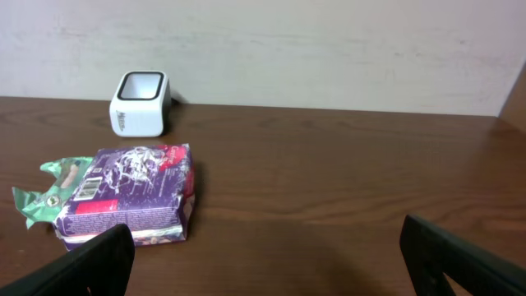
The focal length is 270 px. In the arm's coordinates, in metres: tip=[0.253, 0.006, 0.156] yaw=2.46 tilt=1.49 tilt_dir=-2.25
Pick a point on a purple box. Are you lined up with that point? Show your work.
Purple box: pixel (134, 191)
Where the gripper would land if lowered vertically: below the image
Offset right in the image ≈ -0.126 m
Offset up in the image ≈ 0.146 m
Image right, in the arm's axes = (cos(yaw), sin(yaw)) = (cos(2.46), sin(2.46)) = (-0.777, 0.630)
Image up, in the arm's axes = (-sin(yaw), cos(yaw)) = (-0.630, -0.777)
Move = offset right × image right + offset up × image up = -0.126 × (-0.777, 0.630) + 0.146 × (-0.630, -0.777) = (0.006, -0.193) m
Target = tip + move = (0.253, 0.006) + (0.006, -0.193) = (0.259, -0.187) m
Length of the move = √(0.006² + (-0.193)²) = 0.193 m
Lined up (within 0.02 m)? 0.193 ≥ 0.02, so no
